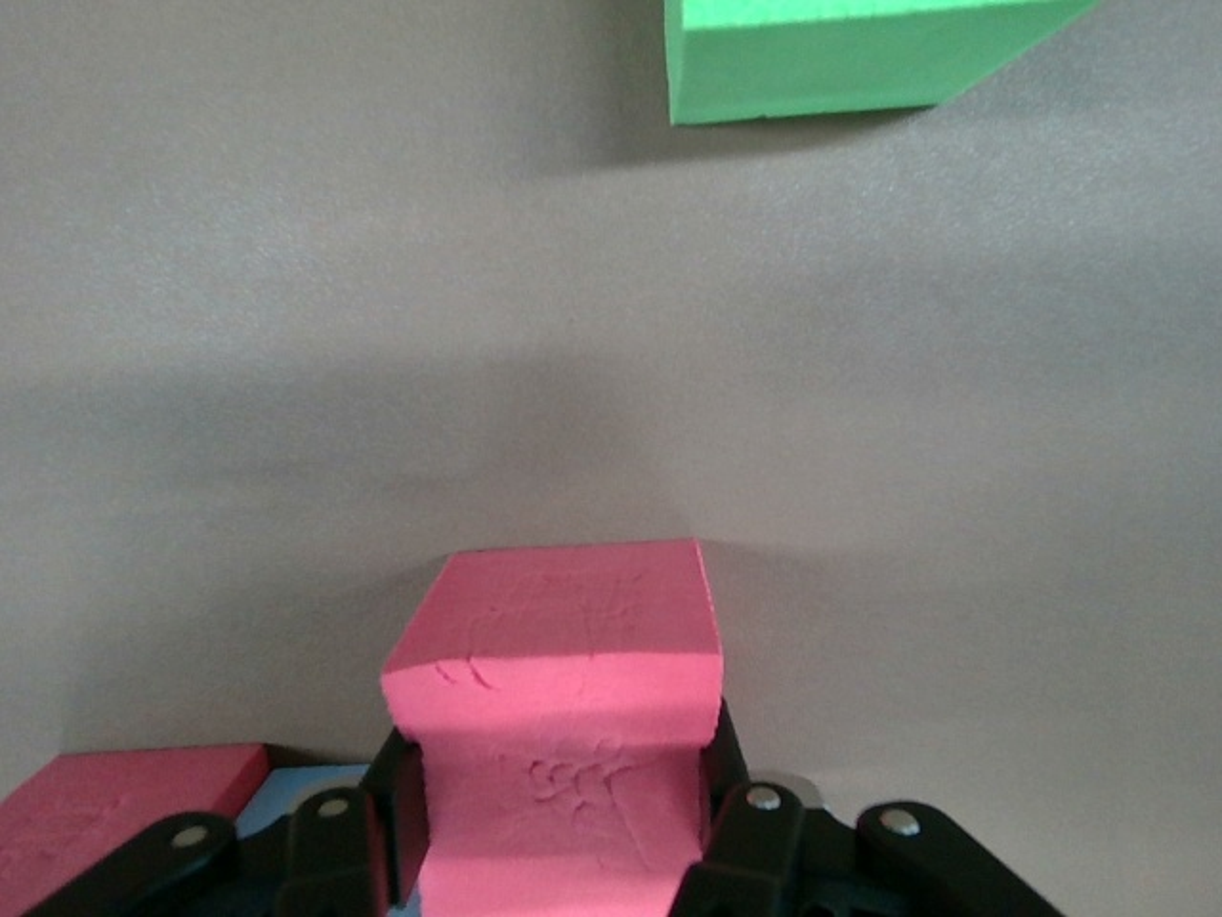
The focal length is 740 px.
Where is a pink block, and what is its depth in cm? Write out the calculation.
Location: (554, 673)
Opposite edges: (400, 728), (713, 728)
Span in the image = 713 - 400 = 313 px
Real span: about 5.6 cm
Distance from the camera = focal length * real span / span in the image = 740 * 5.6 / 313 = 13.2 cm
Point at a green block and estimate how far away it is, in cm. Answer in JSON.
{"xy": [745, 58], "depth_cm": 11.8}
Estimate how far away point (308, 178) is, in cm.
16.8
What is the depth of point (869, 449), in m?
0.18
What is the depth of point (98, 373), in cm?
18.0
